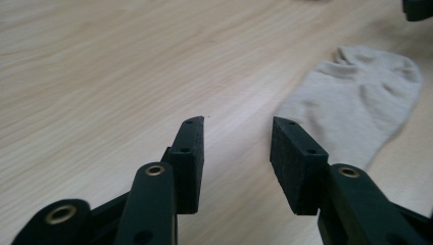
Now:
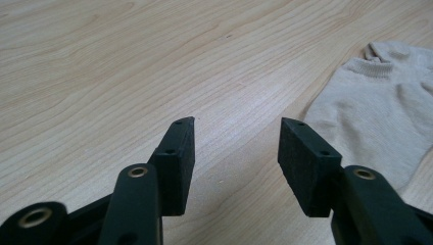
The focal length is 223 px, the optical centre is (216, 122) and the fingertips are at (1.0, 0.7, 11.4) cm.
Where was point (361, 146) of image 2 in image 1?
[323, 140]
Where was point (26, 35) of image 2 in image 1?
[21, 41]
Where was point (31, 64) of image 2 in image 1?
[26, 69]
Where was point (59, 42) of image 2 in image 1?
[53, 48]
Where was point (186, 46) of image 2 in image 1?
[171, 51]
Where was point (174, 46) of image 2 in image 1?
[160, 51]
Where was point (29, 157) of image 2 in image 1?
[24, 154]
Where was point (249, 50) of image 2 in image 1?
[229, 54]
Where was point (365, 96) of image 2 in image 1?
[331, 95]
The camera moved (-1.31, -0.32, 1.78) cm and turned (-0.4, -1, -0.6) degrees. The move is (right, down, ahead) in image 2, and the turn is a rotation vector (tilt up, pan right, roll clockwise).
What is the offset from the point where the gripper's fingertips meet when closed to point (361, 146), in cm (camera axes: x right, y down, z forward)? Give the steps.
In image 1: (323, 140)
Lens distortion: small
Corrected for the turn = (323, 140) rotated by (0.4, 1, 0.6) degrees = (328, 140)
Shift in x = 328 - 361 = -33 px
Pixels from centre = 328 - 216 = 112 px
Depth = (focal length * move right - pixels from centre * move ahead) / shift = (223 * (-1.31) - 112 * 1.78) / (-33) = (-292.13 - 199.36) / (-33) = -491.49 / (-33) = 14.9 cm
Right of the camera = (x - centre x) * depth / focal length = (361 - 216) * 14.9 / 223 = 9.7 cm
Down from the camera = (y - centre y) * depth / focal length = (146 - 122) * 14.9 / 223 = 1.6 cm
From the fingertips = (right, down, depth) - fingertips = (9.7, 1.6, 14.9) - (1.0, 0.7, 11.4) = (8.7, 0.9, 3.5) cm
Between the fingers? no
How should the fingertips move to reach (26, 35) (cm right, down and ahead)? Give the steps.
In image 1: (21, 41)
Lens distortion: small
Corrected for the turn = (21, 41) rotated by (0.4, 1, 0.6) degrees = (28, 38)
Shift in y = 38 - 35 = 3 px, too small to triangulate
Estimated depth ≈ 21.9 cm
Right of the camera ≈ -19.0 cm
Down from the camera ≈ -8.7 cm
From the fingertips = (right, down, depth) - fingertips = (-19.0, -8.7, 21.9) - (1.0, 0.7, 11.4) = (-20.0, -9.4, 10.5) cm
Between the fingers? no
